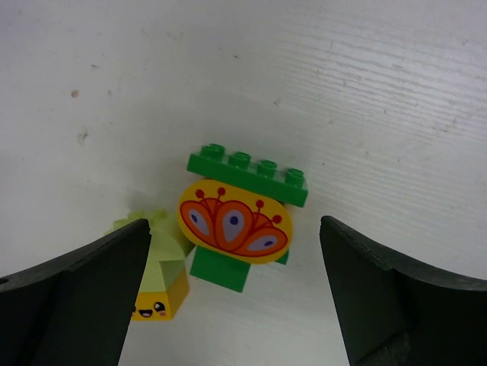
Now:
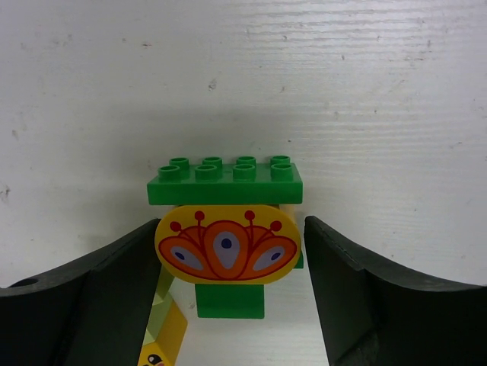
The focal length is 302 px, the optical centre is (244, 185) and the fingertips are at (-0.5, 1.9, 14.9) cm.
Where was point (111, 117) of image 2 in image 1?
[188, 102]
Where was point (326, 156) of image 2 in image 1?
[348, 184]
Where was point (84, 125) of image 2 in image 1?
[165, 102]
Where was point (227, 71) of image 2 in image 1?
[291, 95]
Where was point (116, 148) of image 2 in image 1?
[181, 127]
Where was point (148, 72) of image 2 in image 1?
[230, 77]
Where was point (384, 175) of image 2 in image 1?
[391, 214]
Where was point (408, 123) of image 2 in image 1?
[422, 178]
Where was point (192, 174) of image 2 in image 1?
[226, 159]
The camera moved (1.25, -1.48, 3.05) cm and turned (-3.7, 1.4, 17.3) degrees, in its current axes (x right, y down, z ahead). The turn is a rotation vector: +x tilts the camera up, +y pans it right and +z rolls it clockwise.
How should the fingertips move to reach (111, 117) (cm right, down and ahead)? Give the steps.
Match in image 1: (188, 102)
Lens distortion: small
Without the rotation = (188, 102) rotated by (3.7, -1.4, -17.3) degrees = (154, 103)
Disparity in x = 154 − 111 = 43 px
Pixels from centre = 154 − 244 = -90 px
Depth = (focal length × move right − pixels from centre × move ahead) / disparity = (302 × 1.25 − (-90) × 3.05) / 43 = (377.5 − (-274.5)) / 43 = 652 / 43 = 15.2 cm
Right of the camera = (x − centre x) × depth / focal length = (111 − 244) × 15.2 / 302 = -6.7 cm
Down from the camera = (y − centre y) × depth / focal length = (117 − 185) × 15.2 / 302 = -3.4 cm
From the fingertips = (right, down, depth) − fingertips = (-6.7, -3.4, 15.2) − (-0.5, 1.9, 14.9) = (-6.2, -5.3, 0.3) cm
If I closed now, would that point be between the fingertips? no
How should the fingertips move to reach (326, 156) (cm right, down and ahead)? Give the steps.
Match in image 1: (348, 184)
Lens distortion: small
Without the rotation = (348, 184) rotated by (3.7, -1.4, -17.3) degrees = (333, 135)
Disparity in y = 135 − 156 = -21 px
Pixels from centre = 135 − 185 = -50 px
Depth = (focal length × move down − pixels from centre × move ahead) / disparity = (302 × (-1.48) − (-50) × 3.05) / (-21) = (-446.96 − (-152.5)) / (-21) = -294.46 / (-21) = 14.0 cm
Right of the camera = (x − centre x) × depth / focal length = (326 − 244) × 14.0 / 302 = 3.8 cm
Down from the camera = (y − centre y) × depth / focal length = (156 − 185) × 14.0 / 302 = -1.3 cm
From the fingertips = (right, down, depth) − fingertips = (3.8, -1.3, 14.0) − (-0.5, 1.9, 14.9) = (4.3, -3.2, -0.9) cm
If I closed now, would that point be between the fingertips? no
